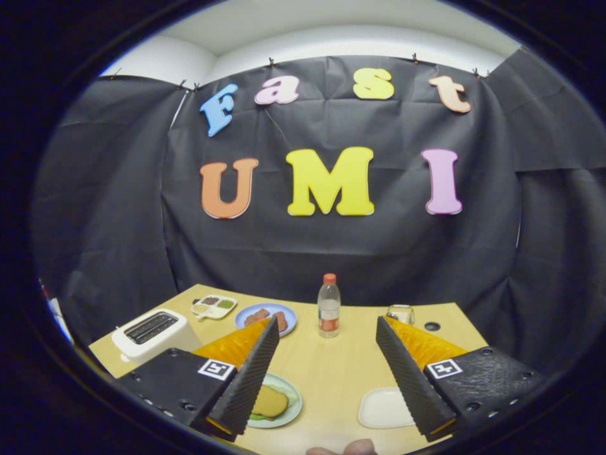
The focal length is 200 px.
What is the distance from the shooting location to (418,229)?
2.375 feet

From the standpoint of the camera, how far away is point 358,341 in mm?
478

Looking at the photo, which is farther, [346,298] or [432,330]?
[346,298]

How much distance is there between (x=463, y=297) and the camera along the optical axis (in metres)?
0.681

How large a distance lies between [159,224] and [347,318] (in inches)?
42.13

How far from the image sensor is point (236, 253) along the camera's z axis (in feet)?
3.072

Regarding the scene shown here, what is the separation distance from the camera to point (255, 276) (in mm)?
931

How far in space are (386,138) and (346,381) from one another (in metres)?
0.955

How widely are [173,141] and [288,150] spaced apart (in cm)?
73.8

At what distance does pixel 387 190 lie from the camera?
2.455ft

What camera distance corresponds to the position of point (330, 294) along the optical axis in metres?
0.494

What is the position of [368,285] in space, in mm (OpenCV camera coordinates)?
(279, 290, 811)

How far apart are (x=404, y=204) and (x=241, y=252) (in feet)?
2.490

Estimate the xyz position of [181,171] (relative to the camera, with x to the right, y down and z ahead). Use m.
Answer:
(-0.676, -0.347, 0.924)

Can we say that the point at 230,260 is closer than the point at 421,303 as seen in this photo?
No

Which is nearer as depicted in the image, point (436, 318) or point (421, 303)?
point (436, 318)

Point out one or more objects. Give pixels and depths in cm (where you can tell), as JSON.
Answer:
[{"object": "white toaster", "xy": [151, 332]}, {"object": "wooden table", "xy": [337, 370], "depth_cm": 36.9}, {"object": "small divided dish", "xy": [214, 306], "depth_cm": 67.9}, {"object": "pale green plate", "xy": [293, 406]}, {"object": "red cap", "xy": [329, 279], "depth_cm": 49.5}, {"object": "white tray", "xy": [385, 408]}]

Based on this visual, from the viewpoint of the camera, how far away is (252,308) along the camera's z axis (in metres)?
0.672
